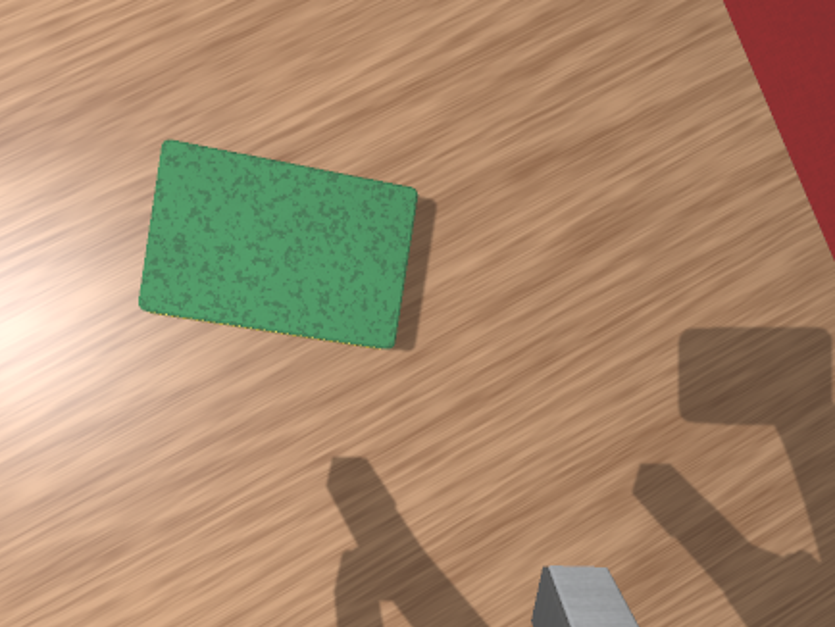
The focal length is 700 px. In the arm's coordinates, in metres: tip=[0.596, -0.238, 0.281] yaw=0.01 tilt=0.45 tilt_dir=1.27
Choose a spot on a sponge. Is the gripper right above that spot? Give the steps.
Sponge: pixel (276, 247)
Where the gripper would land: (241, 433)
Gap right in the image: about 0.011 m
Gap up in the image: about 0.073 m
Image right, in the arm's axes = (cos(yaw), sin(yaw)) = (cos(0.01), sin(0.01)) = (1.000, 0.010)
Image up, in the arm's axes = (-sin(yaw), cos(yaw)) = (-0.010, 1.000)
Move = gap right * image right + gap up * image up = 0.011 * (1.000, 0.010) + 0.073 * (-0.010, 1.000) = (0.010, 0.073) m
Goal = tip + move = (0.596, -0.238) + (0.010, 0.073) = (0.606, -0.165) m
Distance to move = sqrt(0.010^2 + 0.073^2) = 0.074 m
Lined up (within 0.02 m)? 0.074 >= 0.02, so no
